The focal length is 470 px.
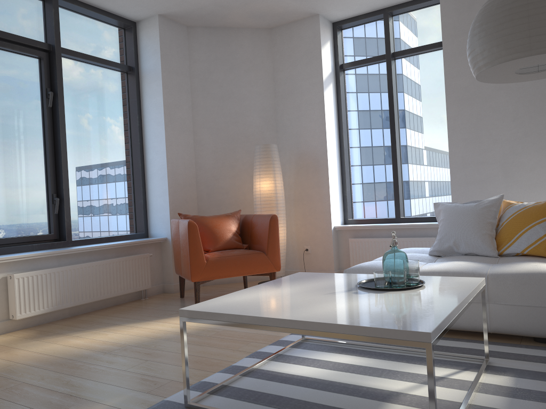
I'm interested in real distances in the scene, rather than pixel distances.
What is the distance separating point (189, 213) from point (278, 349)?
278 centimetres

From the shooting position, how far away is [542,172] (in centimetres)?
420

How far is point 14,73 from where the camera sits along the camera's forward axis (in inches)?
165

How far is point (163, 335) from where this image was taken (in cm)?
337

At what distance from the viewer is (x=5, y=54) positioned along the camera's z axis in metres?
4.13

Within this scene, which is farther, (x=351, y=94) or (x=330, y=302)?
(x=351, y=94)

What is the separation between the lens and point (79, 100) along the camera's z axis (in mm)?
4737

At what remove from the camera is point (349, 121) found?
566cm

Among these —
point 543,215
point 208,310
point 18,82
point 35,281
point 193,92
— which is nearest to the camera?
point 208,310

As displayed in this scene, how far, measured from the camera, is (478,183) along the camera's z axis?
4.48m

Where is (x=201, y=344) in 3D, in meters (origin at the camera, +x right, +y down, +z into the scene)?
(-0.46, 0.91, 3.08)

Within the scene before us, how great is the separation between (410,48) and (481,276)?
10.8 feet

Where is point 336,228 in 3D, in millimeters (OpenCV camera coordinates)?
(722, 275, 5355)

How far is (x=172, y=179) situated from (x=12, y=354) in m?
2.46

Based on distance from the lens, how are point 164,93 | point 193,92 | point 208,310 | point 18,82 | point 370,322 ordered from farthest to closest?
point 193,92 > point 164,93 > point 18,82 > point 208,310 > point 370,322

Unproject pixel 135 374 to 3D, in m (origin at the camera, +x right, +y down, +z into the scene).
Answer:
(-0.75, 0.93, 2.58)

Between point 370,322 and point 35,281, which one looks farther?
point 35,281

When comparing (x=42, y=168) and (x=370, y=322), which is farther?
(x=42, y=168)

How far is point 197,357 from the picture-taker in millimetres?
2822

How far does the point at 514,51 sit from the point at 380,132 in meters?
3.38

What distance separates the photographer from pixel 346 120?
567 cm

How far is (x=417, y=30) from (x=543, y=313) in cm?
361

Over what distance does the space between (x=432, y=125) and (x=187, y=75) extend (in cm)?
280
